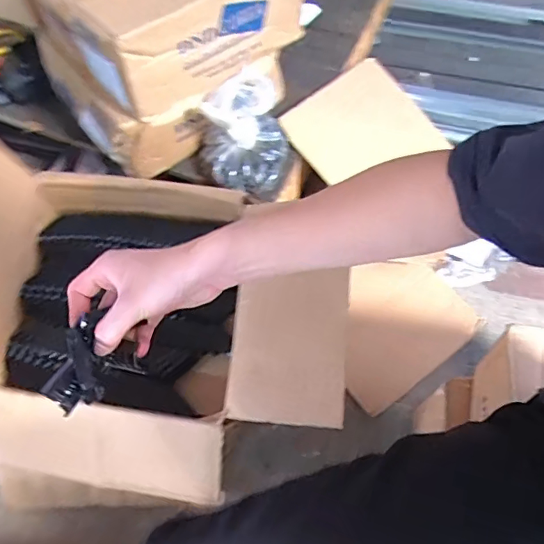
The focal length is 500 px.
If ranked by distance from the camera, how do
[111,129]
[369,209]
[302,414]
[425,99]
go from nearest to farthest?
1. [369,209]
2. [302,414]
3. [111,129]
4. [425,99]

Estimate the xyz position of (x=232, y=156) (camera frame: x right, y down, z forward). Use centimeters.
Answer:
(-6.3, -18.4, 80.5)

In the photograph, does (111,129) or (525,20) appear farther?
(525,20)

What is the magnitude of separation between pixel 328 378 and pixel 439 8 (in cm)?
112.5

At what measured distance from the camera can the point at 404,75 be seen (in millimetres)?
1135

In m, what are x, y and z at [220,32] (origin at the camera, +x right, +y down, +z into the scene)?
(-0.073, -0.342, 0.715)

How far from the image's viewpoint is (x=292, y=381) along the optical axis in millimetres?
537

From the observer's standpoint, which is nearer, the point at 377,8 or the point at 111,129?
the point at 111,129

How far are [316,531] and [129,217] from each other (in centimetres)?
54.3

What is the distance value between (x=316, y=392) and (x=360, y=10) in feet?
2.871

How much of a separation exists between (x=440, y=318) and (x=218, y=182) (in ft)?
1.407

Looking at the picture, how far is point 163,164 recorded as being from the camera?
0.845 metres

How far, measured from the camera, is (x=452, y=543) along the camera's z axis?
0.327 m

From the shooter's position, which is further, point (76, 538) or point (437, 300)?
point (437, 300)

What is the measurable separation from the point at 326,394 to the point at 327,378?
0.018 meters

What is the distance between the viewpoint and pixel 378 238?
0.402 meters

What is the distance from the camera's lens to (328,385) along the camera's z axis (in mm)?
529

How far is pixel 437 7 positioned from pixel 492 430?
1195 millimetres

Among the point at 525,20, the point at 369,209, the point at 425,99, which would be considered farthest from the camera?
the point at 525,20

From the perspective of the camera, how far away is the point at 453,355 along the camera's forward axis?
829 mm

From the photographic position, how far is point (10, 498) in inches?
27.35

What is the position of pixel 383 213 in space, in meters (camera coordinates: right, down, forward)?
(0.087, -0.045, 0.391)

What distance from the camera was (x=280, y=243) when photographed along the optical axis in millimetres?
401
